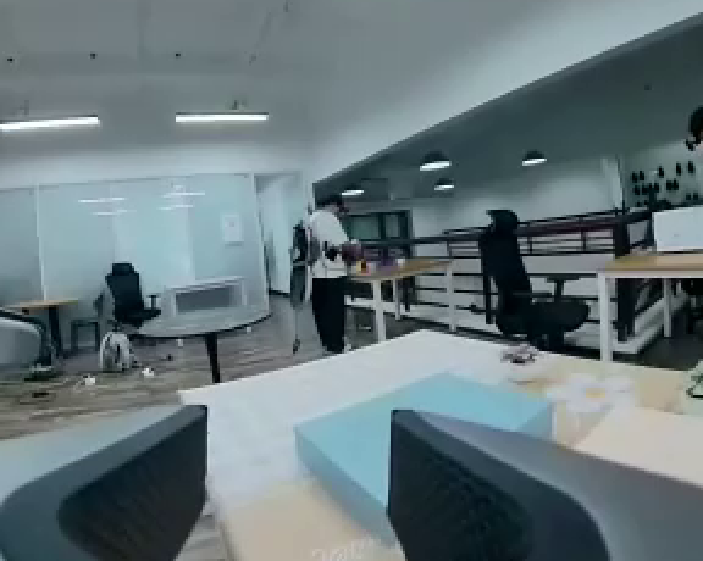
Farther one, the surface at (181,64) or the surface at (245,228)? That's the surface at (245,228).
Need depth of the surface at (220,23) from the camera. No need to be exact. Close to 3.2 m.
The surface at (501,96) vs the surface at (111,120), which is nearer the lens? Pretty sure it's the surface at (501,96).
